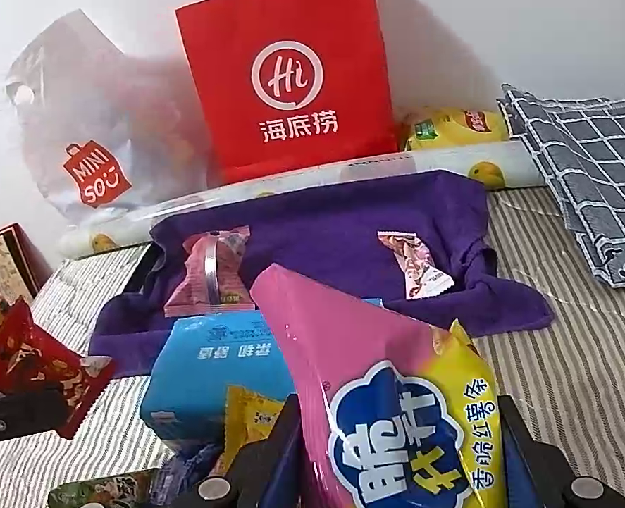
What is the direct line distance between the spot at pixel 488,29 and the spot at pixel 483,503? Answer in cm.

59.4

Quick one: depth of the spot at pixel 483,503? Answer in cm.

7.6

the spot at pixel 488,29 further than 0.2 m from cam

yes

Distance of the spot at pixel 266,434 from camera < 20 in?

yes

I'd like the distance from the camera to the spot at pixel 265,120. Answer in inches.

20.3

